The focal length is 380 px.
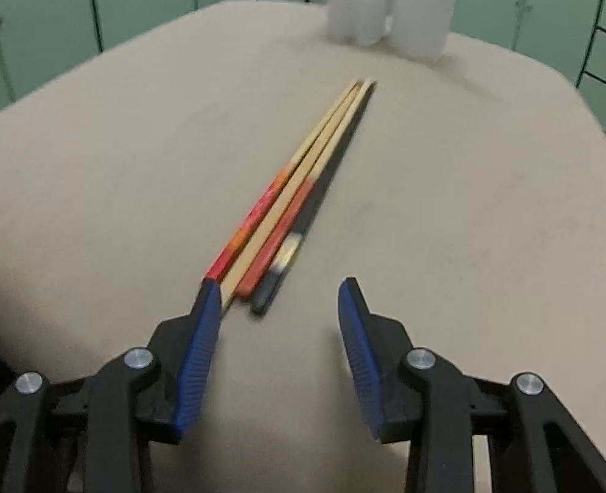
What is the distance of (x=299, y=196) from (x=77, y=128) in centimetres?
18.2

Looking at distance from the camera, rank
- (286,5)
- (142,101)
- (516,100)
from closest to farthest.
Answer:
(142,101) < (516,100) < (286,5)

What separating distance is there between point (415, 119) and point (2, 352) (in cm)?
29.6

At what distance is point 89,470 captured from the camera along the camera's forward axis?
4.9 centimetres

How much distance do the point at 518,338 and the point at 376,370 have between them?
0.326 feet

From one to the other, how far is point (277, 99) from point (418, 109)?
114mm

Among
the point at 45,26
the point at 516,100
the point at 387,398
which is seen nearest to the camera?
the point at 387,398

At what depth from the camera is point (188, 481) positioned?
10.2 centimetres

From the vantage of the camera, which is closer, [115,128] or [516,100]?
[115,128]

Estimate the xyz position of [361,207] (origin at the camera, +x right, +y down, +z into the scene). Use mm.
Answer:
(31, -20, 194)

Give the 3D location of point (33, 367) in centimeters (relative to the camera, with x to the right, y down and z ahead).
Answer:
(-10.8, 5.4, 11.9)

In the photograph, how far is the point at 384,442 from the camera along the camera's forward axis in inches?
2.87

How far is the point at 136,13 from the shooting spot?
49.11 inches

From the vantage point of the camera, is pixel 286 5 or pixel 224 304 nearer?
pixel 224 304

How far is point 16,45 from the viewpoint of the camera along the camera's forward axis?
0.934m

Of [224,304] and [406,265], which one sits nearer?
[224,304]

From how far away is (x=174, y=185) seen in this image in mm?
197

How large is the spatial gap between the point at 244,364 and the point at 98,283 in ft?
0.247

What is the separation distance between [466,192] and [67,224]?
227mm

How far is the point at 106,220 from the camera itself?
0.575 ft

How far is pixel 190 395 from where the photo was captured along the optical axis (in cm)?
8.2

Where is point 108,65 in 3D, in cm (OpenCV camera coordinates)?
(-20.4, -18.6, 32.1)

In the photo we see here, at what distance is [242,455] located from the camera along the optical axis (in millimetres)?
111
